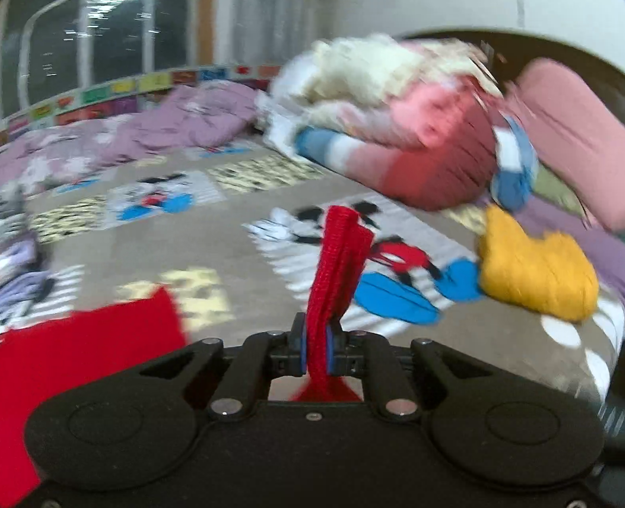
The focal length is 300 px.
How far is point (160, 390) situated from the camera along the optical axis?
61mm

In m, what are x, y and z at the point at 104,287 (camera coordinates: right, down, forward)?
(-0.297, 0.048, 0.343)

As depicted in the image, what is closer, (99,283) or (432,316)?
(432,316)

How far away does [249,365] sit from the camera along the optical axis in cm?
8.0

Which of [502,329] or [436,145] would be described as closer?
[502,329]

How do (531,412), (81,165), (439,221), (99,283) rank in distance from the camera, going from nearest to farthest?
(531,412) → (99,283) → (439,221) → (81,165)

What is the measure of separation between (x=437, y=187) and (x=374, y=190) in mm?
146

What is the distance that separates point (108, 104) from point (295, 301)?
5.150 feet

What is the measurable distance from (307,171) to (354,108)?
0.209 m

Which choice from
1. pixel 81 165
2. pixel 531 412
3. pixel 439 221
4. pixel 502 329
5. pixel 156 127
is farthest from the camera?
pixel 156 127

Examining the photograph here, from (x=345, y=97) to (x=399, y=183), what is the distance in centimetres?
32.4

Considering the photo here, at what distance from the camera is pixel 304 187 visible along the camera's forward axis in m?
0.667

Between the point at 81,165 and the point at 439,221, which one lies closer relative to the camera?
the point at 439,221

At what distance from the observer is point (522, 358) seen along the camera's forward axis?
24.3cm

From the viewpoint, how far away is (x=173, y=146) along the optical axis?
3.703 feet

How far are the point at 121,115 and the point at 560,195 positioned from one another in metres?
1.808

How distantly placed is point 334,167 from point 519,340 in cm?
61.0

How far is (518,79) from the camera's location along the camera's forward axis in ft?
2.087

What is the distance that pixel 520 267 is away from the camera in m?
0.301

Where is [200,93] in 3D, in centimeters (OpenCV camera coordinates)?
(-56.2, -80.0, 123.8)

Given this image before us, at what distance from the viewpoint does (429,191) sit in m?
0.546

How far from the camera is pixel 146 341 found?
0.872 feet

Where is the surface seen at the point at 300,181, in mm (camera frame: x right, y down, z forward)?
(-29, -175, 705)
